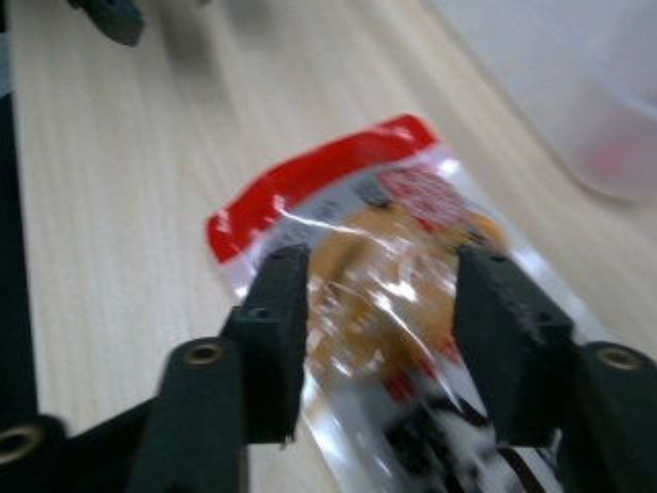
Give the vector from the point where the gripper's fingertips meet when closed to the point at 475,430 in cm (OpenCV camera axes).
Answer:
(2.6, 4.1, 0.1)

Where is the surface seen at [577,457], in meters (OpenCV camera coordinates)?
(0.037, 0.031, 0.065)

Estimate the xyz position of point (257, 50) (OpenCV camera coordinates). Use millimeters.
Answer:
(-34, -94, 214)

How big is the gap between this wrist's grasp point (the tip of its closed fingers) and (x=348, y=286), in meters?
0.024

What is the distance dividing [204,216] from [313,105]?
6.7 cm

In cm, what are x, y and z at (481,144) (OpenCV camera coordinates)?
(6.0, -4.0, 17.3)

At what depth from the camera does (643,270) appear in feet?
0.472

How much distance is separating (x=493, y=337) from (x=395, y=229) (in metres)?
0.066

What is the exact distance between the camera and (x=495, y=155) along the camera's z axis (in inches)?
6.71

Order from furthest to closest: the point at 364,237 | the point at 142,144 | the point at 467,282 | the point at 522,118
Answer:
the point at 142,144 → the point at 522,118 → the point at 364,237 → the point at 467,282

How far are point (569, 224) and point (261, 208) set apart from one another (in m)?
0.108

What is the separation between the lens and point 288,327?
7.3 centimetres

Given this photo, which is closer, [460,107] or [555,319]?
[555,319]

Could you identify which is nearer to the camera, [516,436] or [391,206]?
[516,436]

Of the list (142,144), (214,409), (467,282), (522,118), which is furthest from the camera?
(142,144)

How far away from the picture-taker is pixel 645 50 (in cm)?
11.8

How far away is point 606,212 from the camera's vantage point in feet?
0.506

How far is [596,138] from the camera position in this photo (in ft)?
0.437

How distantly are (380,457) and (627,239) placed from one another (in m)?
0.110

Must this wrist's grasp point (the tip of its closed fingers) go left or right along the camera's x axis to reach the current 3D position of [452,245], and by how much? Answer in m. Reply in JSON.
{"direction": "right", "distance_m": 0.027}

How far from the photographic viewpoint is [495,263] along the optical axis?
8.7 centimetres

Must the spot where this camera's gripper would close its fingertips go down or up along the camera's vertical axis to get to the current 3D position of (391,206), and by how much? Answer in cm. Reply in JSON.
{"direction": "up", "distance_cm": 1.9}

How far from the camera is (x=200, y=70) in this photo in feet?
0.698

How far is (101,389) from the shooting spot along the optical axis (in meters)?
0.150

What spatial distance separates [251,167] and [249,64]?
60 millimetres

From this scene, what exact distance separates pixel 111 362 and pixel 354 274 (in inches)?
3.54

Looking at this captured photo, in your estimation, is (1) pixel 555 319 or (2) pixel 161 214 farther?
(2) pixel 161 214
